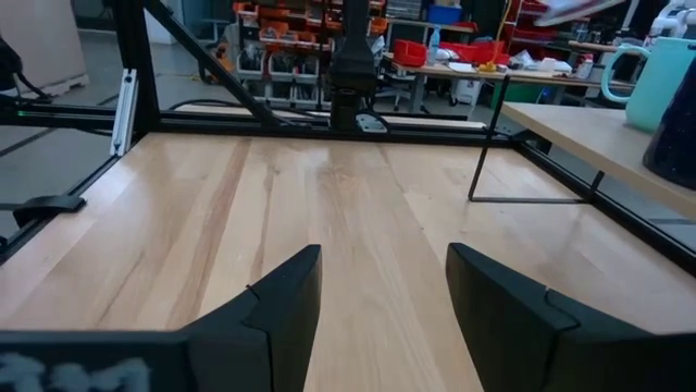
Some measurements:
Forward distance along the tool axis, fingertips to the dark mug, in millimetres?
155 mm
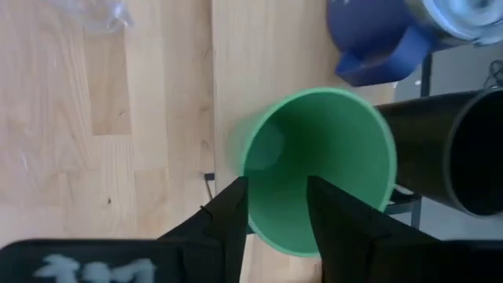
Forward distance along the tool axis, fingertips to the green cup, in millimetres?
127 mm
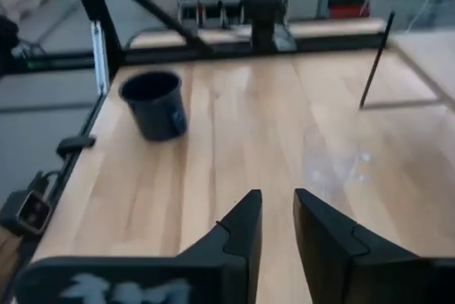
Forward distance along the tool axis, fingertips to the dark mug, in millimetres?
392 mm
